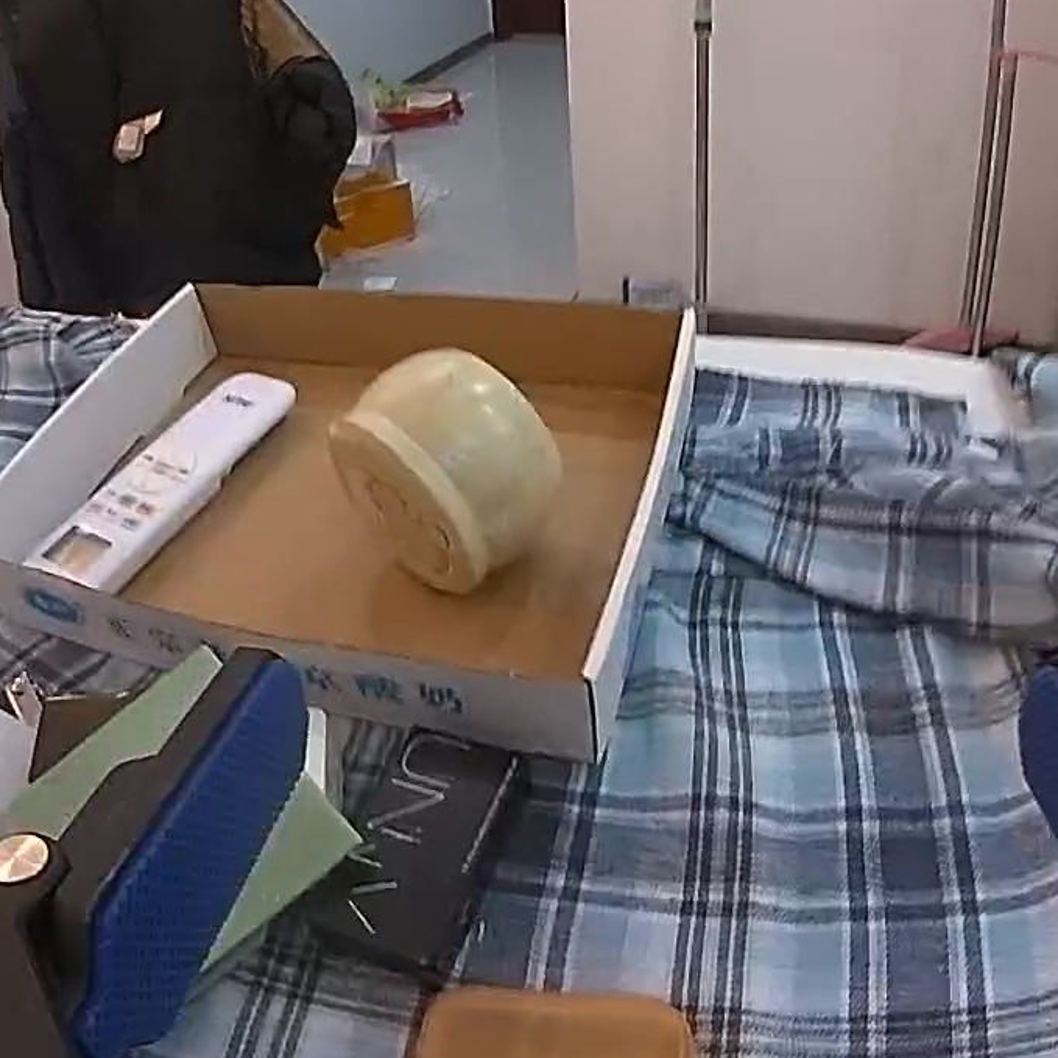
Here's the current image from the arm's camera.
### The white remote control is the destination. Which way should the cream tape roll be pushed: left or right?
left

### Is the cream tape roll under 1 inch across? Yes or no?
no

